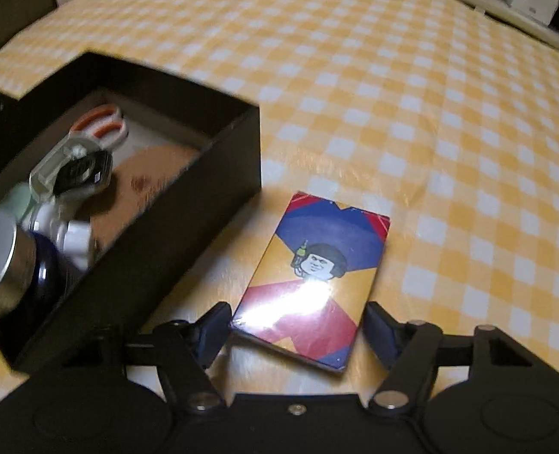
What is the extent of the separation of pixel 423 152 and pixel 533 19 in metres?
0.50

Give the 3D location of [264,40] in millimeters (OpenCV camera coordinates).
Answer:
(-20, -202, 305)

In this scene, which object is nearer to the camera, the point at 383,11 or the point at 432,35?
the point at 432,35

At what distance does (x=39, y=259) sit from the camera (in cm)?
9.8

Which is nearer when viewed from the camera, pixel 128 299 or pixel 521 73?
pixel 128 299

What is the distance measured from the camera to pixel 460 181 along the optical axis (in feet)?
0.68

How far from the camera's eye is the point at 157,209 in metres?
0.13

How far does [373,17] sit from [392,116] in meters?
0.20

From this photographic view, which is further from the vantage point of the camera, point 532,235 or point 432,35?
point 432,35

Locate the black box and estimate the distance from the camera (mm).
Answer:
(173,79), 183 mm

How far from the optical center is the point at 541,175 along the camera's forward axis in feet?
0.68

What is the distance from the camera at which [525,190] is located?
201 mm

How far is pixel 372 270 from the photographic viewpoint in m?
0.14

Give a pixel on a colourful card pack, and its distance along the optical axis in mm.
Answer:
(315,270), 138 mm

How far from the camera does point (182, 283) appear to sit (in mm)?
177

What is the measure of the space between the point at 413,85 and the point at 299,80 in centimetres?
10.7

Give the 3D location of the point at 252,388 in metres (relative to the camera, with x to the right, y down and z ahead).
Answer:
(-0.015, 0.081, 0.146)

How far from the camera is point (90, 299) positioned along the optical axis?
114 mm

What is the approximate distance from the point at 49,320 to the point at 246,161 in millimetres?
130
